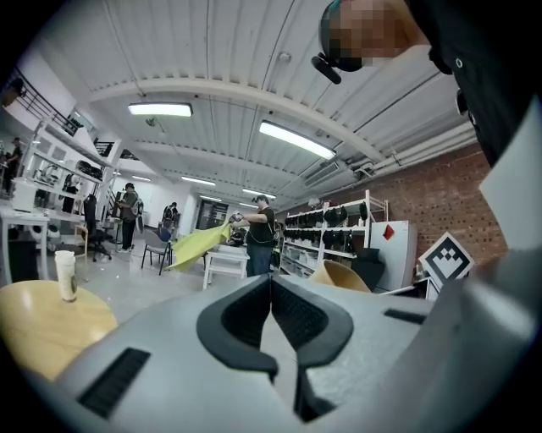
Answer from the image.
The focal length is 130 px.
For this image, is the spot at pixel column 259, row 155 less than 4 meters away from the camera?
yes
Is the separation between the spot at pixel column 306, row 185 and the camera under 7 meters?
yes
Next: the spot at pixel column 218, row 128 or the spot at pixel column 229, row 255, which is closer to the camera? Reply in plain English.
From the camera's viewpoint, the closer of the spot at pixel column 218, row 128 and the spot at pixel column 229, row 255 is the spot at pixel column 229, row 255.
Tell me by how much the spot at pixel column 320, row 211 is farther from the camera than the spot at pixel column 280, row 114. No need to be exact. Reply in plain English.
Along the optical axis, the spot at pixel column 320, row 211 is offset behind the spot at pixel column 280, row 114 by 1.1 meters.
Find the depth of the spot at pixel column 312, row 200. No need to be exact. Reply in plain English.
From where the picture was taken, the spot at pixel column 312, row 200 is about 3.2 meters away.
